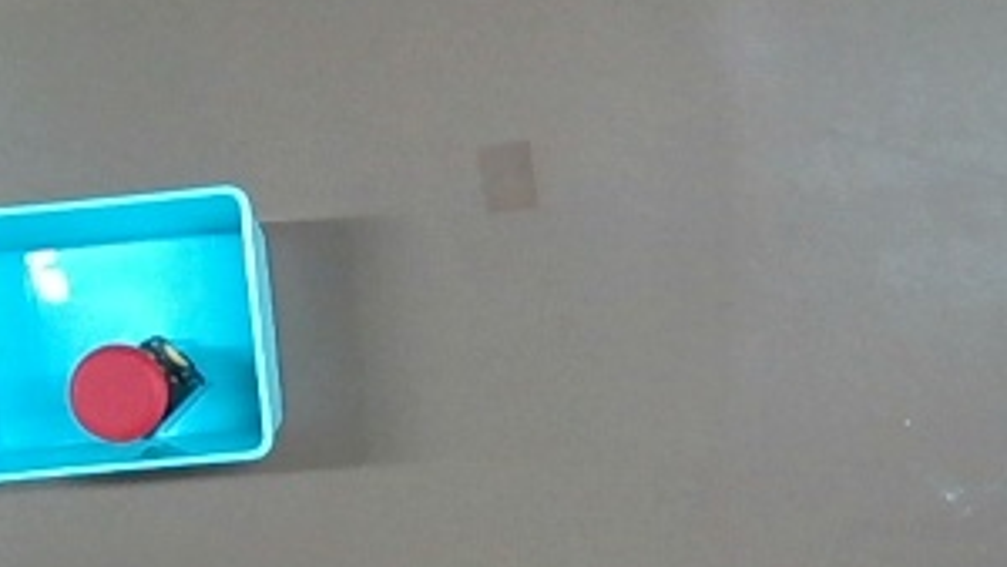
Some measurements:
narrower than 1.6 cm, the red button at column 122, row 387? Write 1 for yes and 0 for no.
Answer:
0
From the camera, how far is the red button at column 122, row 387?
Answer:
51.1 cm
